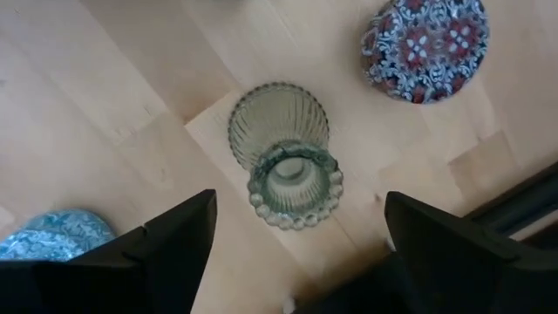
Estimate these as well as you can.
Sideways, where's the patterned holder at x=425, y=38 compared to the fingertips? Answer in inches.
Answer: 2.6 inches right
fingertips to the patterned holder at x=425, y=38, forward component along the approach axis only? Answer in inches.
Answer: 2.4 inches
What up/down adjustment of the end effector, in its own frame, centers it on the patterned holder at x=425, y=38? Answer in inches.
Answer: 2.4 inches up
